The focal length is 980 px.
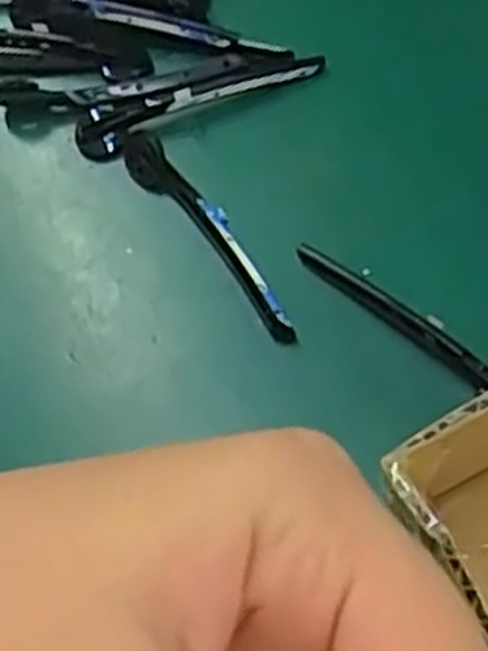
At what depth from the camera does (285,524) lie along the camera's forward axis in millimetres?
128

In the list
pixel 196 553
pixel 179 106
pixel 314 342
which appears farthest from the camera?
pixel 179 106

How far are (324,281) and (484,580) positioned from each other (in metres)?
0.087

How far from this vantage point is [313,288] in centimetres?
25.8

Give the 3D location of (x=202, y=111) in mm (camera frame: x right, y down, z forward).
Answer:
(-12, -62, 287)

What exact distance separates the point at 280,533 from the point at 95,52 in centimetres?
20.5

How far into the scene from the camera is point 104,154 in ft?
0.930

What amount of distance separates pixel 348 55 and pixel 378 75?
11 mm

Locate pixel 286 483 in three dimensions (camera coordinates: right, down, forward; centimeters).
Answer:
(0.6, 2.2, 13.2)

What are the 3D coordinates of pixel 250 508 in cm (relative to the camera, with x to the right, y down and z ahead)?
(0.1, 2.4, 12.9)

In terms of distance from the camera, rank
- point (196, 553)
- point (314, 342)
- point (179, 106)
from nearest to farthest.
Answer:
1. point (196, 553)
2. point (314, 342)
3. point (179, 106)

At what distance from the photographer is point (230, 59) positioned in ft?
0.950

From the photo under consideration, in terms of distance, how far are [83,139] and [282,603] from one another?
0.612 feet

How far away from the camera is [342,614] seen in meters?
0.126

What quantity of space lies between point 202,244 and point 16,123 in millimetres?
72

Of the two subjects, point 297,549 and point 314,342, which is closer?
point 297,549

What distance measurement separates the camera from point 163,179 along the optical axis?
27.6 cm

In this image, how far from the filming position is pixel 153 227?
275 millimetres

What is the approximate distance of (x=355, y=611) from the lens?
126 millimetres

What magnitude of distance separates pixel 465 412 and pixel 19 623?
0.101 m

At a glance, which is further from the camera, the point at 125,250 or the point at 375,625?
the point at 125,250

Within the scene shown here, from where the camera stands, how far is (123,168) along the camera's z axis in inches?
11.19

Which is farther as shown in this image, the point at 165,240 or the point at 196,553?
the point at 165,240
